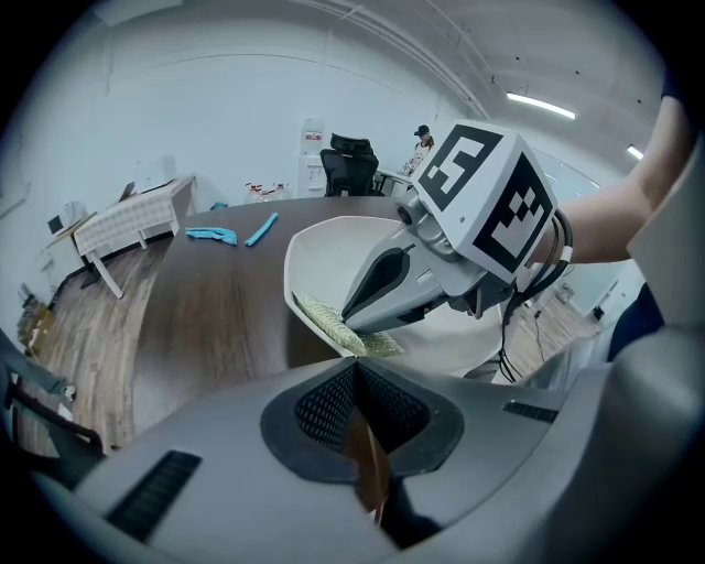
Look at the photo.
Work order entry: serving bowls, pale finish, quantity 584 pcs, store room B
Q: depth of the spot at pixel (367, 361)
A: The camera's distance to the spot at pixel (367, 361) comes out to 3.9 inches.
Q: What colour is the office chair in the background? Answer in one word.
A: Black
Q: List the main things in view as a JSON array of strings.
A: ["gripper with black and white markers", "foreground gripper", "pale bowl", "light green cloth-like item", "dark wooden table", "blue items", "office chair", "table with checked cloth", "person in a cap", "person's arm", "ceiling lights"]
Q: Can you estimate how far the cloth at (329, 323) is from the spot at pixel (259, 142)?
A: The Euclidean distance from the spot at pixel (259, 142) to the cloth at (329, 323) measures 102.8 inches.
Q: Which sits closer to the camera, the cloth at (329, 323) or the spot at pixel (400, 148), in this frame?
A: From the camera's viewpoint, the closer of the cloth at (329, 323) and the spot at pixel (400, 148) is the cloth at (329, 323).
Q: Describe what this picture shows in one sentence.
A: A gripper with black and white square markers reaches into a pale bowl holding a light green cloth-like item on a dark wooden table, with a second gripper in the foreground and a bright room behind.
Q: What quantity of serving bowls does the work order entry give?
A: 584 pcs
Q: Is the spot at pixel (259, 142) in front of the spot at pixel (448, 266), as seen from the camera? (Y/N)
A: N
